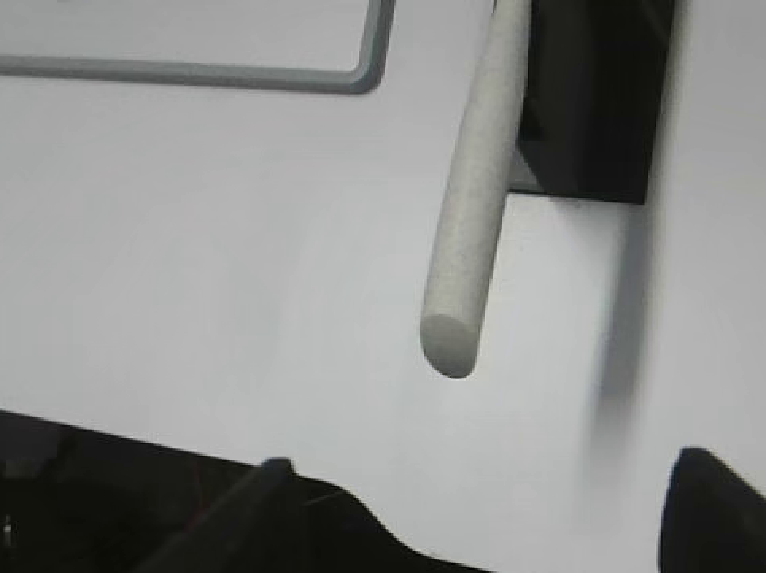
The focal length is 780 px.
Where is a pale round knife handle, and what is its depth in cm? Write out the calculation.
Location: (487, 135)
Edges: (449, 181), (505, 191)
Span in pixels = √((505 - 449)² + (191 - 181)²) = 57 px
Real span ≈ 1.8 cm
Depth = focal length × real span / span in pixels = 780 × 1.8 / 57 = 24.6 cm
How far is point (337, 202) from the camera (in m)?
0.41
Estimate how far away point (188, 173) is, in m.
0.43
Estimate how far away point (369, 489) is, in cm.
39.0
